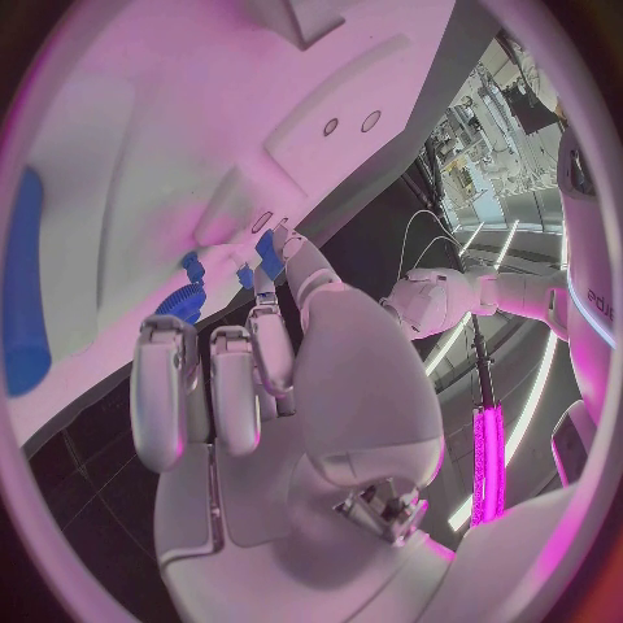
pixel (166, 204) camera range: 66 mm
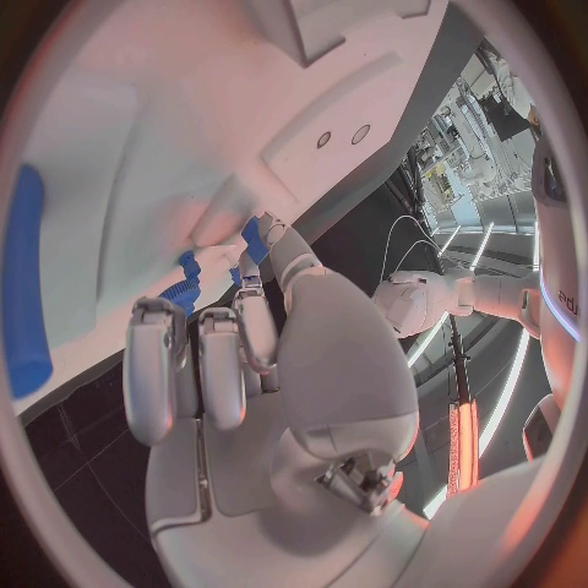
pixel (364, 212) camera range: 669 mm
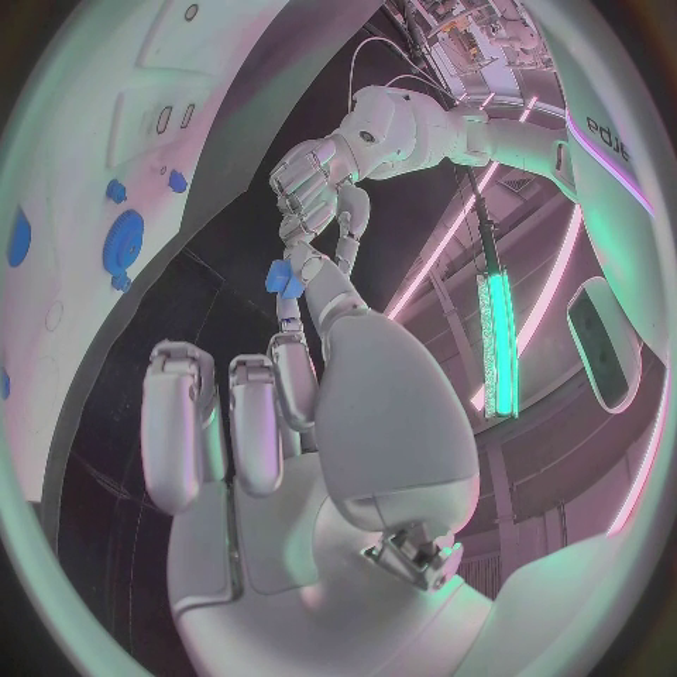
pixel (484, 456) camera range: 1415 mm
